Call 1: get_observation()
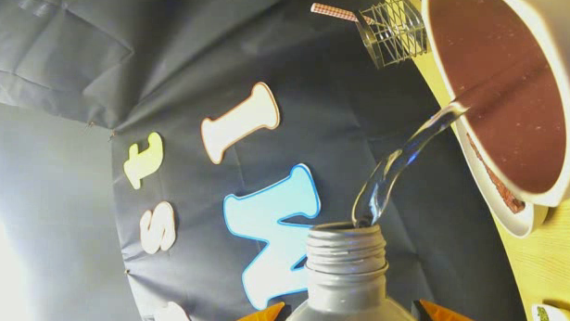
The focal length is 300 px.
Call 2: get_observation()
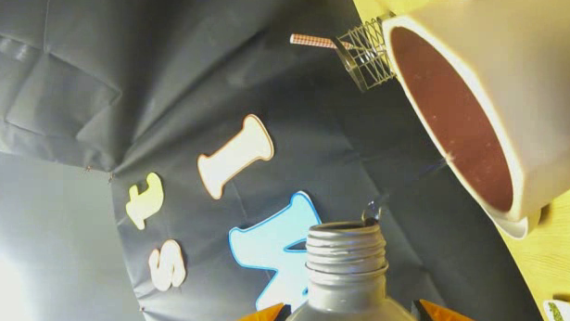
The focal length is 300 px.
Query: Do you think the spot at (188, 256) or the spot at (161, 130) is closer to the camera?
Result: spot at (188, 256)
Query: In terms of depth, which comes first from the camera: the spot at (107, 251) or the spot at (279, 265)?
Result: spot at (279, 265)
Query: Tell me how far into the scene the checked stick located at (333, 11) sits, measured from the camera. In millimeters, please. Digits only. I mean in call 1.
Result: 384
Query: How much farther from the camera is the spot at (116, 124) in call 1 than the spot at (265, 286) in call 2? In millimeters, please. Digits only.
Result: 605
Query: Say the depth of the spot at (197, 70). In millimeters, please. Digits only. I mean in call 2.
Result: 986
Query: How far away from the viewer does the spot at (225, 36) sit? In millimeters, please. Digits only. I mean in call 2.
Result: 881
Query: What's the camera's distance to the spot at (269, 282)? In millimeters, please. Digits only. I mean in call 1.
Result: 704
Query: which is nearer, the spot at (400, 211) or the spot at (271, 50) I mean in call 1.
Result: spot at (400, 211)
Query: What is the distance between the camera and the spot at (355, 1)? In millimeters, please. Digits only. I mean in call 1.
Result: 802
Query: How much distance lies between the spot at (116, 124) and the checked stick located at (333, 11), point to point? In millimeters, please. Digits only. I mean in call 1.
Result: 1313
